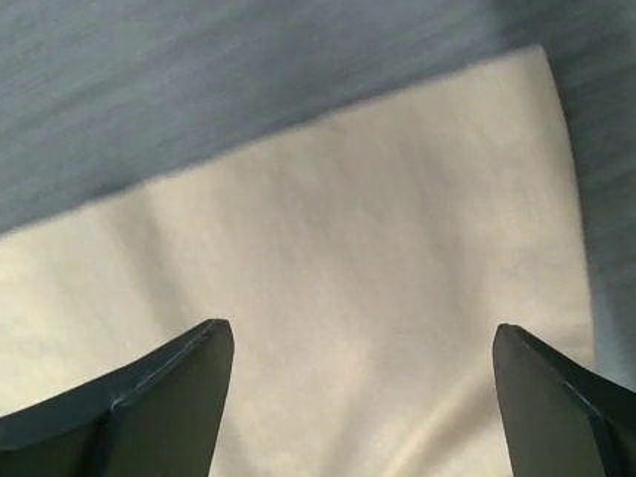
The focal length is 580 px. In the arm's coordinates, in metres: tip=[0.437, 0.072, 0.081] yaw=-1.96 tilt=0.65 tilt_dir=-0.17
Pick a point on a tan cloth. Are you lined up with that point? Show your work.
Tan cloth: at (365, 241)
Spot straight below the gripper: (389, 275)
Gap right in the image ≈ -0.009 m
Gap up in the image ≈ 0.012 m
Image right, in the arm's axes = (cos(yaw), sin(yaw)) = (cos(-1.96), sin(-1.96)) = (-0.379, -0.925)
Image up, in the arm's axes = (-sin(yaw), cos(yaw)) = (0.925, -0.379)
Move = gap right × image right + gap up × image up = -0.009 × (-0.379, -0.925) + 0.012 × (0.925, -0.379) = (0.015, 0.004) m
Target = tip + move = (0.437, 0.072) + (0.015, 0.004) = (0.452, 0.076) m
Distance to move = √(0.015² + 0.004²) = 0.016 m
Lined up (within 0.02 m)? 0.016 < 0.02, so yes
